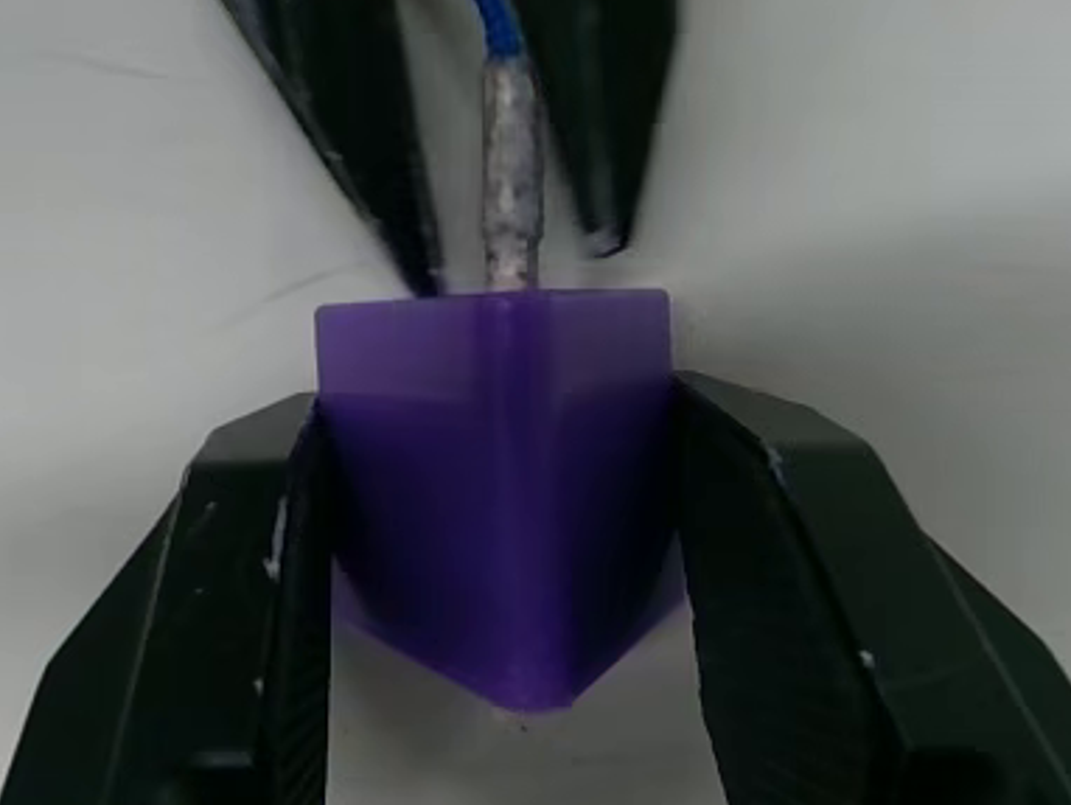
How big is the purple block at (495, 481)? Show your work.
Actual size ≈ 2.9 cm
Endpoints: (494, 296), (498, 702)
Apparent size = sqrt((498 - 494)^2 + (702 - 296)^2) = 406 px
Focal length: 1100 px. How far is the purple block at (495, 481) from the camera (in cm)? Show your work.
Depth = focal length * actual size / apparent size = 1100 * 2.9 / 406 = 7.9 cm
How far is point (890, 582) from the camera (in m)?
0.065
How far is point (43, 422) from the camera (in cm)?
10.2
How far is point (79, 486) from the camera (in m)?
0.101
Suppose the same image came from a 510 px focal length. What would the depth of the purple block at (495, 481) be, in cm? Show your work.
Depth = focal length * actual size / apparent size = 510 * 2.9 / 406 = 3.6 cm
